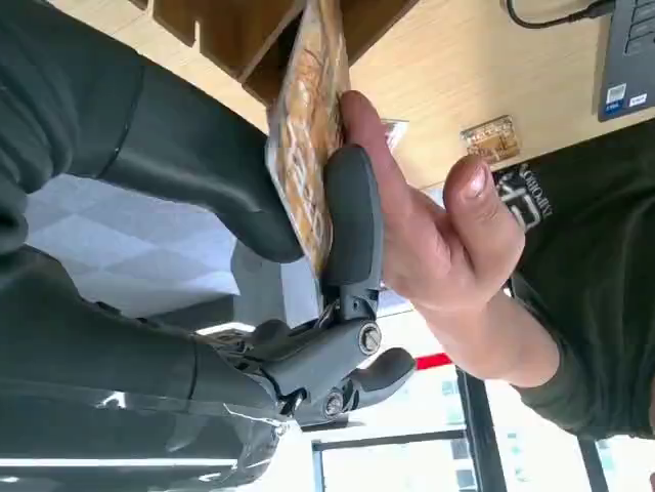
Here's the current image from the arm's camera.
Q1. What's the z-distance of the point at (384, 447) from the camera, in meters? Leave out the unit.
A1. 3.382

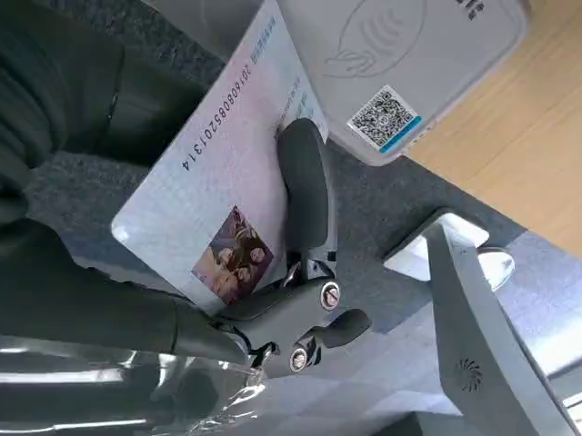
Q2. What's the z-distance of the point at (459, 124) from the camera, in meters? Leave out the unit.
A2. 0.207

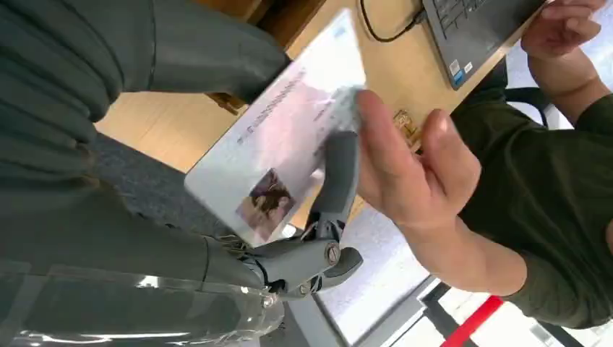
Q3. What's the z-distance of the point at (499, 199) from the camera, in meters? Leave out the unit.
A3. 0.718

